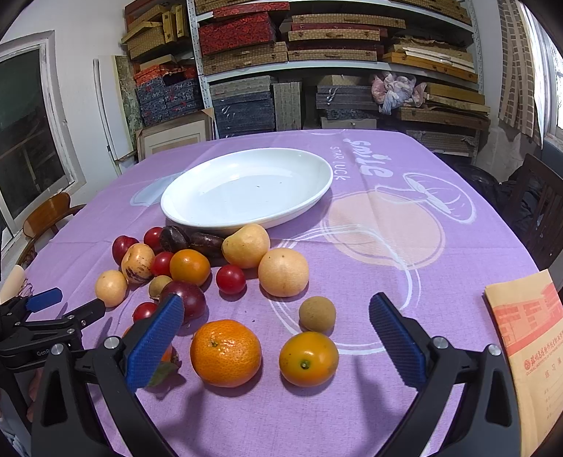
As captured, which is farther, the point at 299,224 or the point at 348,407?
the point at 299,224

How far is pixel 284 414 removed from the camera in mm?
109

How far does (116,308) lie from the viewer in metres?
0.18

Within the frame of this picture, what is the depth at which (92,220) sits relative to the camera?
1.215 feet

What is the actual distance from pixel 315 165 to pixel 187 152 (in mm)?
493

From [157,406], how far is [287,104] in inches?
57.63

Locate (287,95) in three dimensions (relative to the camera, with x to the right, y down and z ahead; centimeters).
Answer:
(3.9, -81.9, 121.6)

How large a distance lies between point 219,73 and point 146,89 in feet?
2.11

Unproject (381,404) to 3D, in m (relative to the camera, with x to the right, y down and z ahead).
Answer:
(0.067, 0.116, 0.103)

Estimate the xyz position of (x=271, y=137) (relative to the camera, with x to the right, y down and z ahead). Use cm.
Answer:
(-2.8, -27.5, 64.0)

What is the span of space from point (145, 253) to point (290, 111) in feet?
4.35

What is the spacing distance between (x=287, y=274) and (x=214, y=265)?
86 millimetres

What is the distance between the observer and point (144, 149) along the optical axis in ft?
4.42

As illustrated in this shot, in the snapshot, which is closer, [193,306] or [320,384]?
[320,384]

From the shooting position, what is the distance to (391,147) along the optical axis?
50.2cm

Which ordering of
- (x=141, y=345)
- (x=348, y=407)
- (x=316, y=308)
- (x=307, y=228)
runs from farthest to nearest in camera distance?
(x=307, y=228)
(x=316, y=308)
(x=348, y=407)
(x=141, y=345)

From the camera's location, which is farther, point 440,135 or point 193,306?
point 440,135

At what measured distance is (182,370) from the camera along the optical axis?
0.447ft

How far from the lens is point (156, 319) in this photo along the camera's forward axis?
0.264 feet

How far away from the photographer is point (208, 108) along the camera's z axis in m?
1.23

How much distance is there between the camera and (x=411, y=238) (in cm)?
22.9

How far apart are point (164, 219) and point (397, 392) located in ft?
1.18

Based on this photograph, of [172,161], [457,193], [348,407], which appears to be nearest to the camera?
[348,407]
